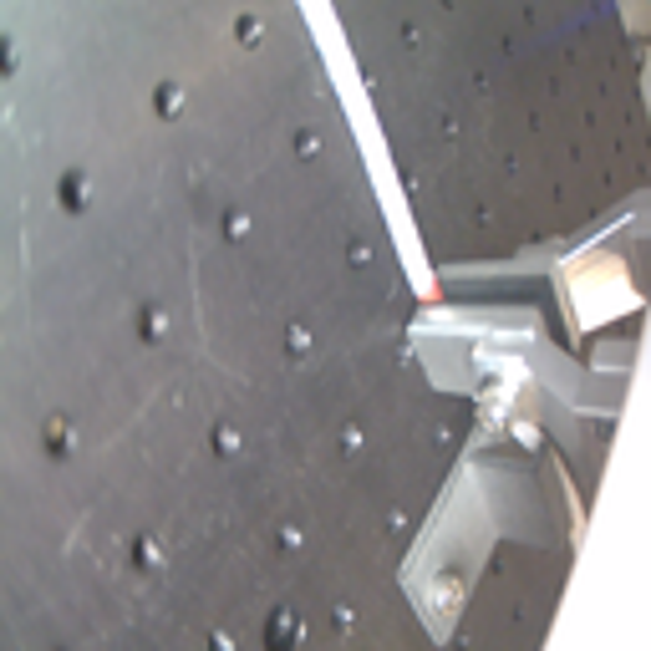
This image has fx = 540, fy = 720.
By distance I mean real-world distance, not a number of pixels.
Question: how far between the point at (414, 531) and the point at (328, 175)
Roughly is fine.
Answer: 8 centimetres.

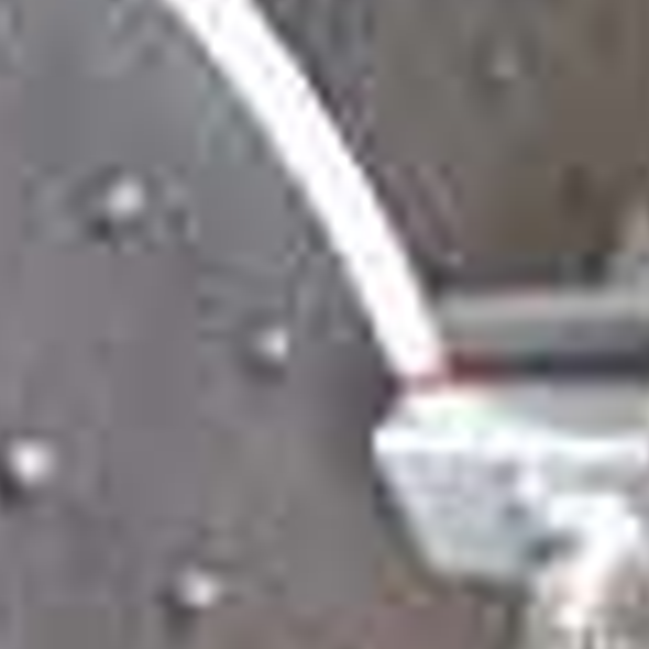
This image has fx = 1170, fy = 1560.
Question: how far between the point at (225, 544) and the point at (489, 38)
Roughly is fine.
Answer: 7 centimetres.

